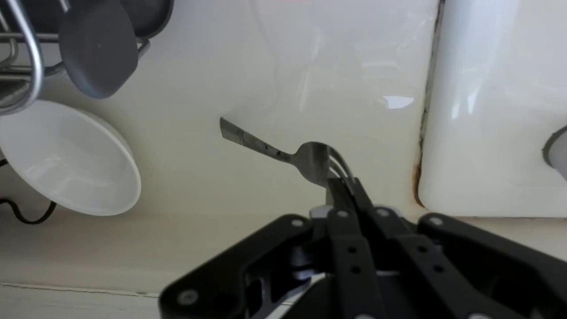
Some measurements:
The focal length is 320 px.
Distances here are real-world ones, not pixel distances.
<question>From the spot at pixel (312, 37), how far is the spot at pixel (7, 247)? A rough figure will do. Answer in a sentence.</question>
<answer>The distance separating the spot at pixel (312, 37) and the spot at pixel (7, 247) is roughly 41 cm.</answer>
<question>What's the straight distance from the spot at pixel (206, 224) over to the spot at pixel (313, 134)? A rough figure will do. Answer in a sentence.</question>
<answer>The direct distance between the spot at pixel (206, 224) and the spot at pixel (313, 134) works out to 17 cm.</answer>
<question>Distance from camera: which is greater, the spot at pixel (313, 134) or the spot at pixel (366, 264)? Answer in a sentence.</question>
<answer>When the spot at pixel (313, 134) and the spot at pixel (366, 264) are compared by camera distance, the farther is the spot at pixel (313, 134).</answer>
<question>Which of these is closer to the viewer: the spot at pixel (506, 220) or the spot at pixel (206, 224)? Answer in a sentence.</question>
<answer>Weighing the spot at pixel (506, 220) against the spot at pixel (206, 224) for camera distance, the nearer is the spot at pixel (506, 220).</answer>
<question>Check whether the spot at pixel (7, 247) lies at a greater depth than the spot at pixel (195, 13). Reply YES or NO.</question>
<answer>YES</answer>
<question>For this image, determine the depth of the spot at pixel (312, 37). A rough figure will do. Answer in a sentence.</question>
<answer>The camera sees the spot at pixel (312, 37) at a depth of 24 cm.</answer>
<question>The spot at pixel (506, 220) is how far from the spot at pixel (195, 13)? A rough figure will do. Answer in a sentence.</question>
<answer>The estimated distance from the spot at pixel (506, 220) to the spot at pixel (195, 13) is 33 cm.</answer>
